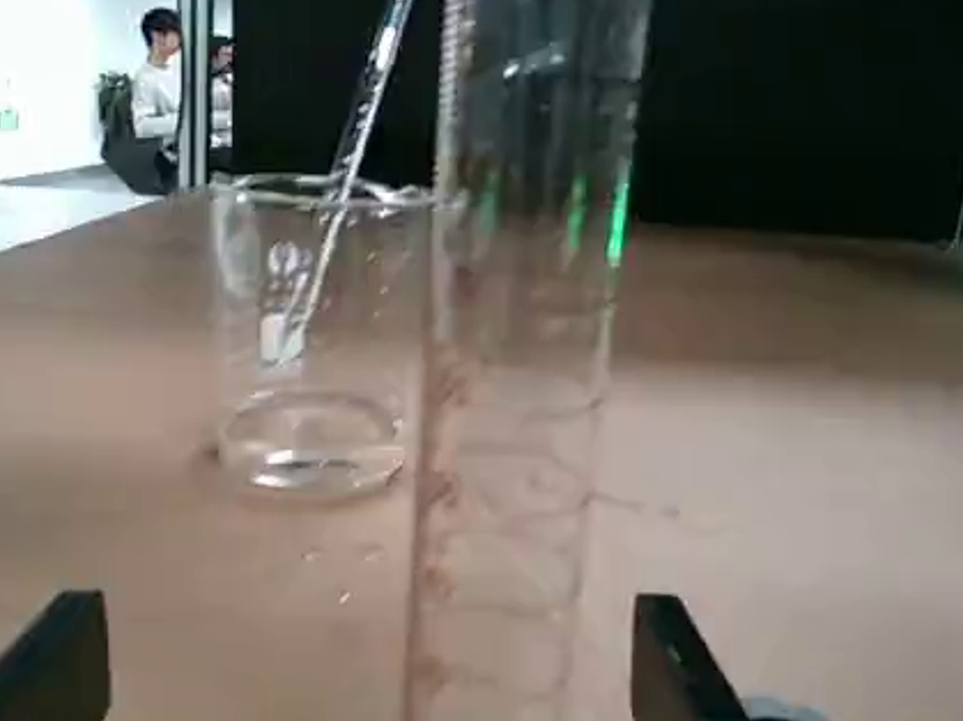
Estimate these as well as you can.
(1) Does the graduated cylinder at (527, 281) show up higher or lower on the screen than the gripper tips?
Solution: The graduated cylinder at (527, 281) is higher in the camera image.
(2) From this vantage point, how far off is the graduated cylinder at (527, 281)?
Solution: About 0.14 m from the camera.
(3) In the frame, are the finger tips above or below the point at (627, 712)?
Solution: In the frame, the finger tips are above the point at (627, 712).
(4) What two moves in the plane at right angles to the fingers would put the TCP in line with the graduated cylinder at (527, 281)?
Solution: The offset is 0.02 m to the right and 0.06 m up.
